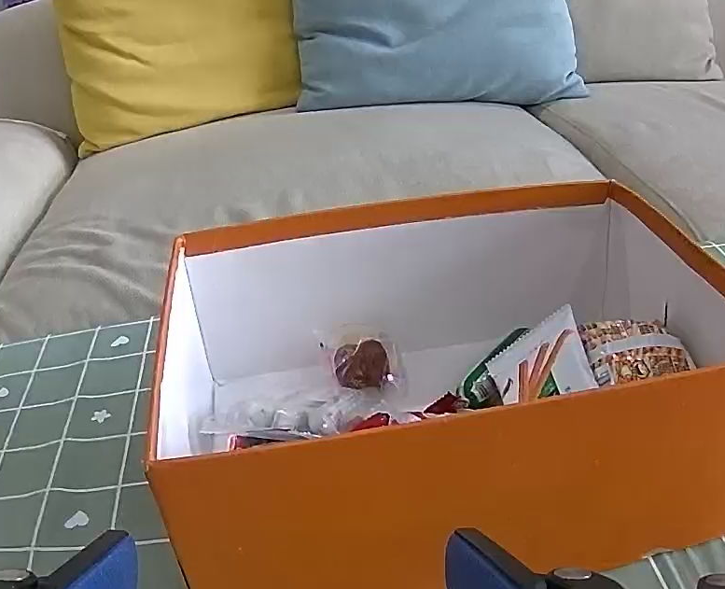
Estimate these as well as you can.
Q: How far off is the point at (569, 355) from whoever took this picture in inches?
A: ~14.5 in
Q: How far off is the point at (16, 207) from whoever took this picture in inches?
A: ~33.4 in
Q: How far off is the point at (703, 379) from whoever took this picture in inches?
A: ~10.2 in
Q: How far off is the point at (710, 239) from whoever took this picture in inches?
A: ~25.7 in
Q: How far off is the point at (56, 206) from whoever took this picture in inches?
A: ~33.6 in
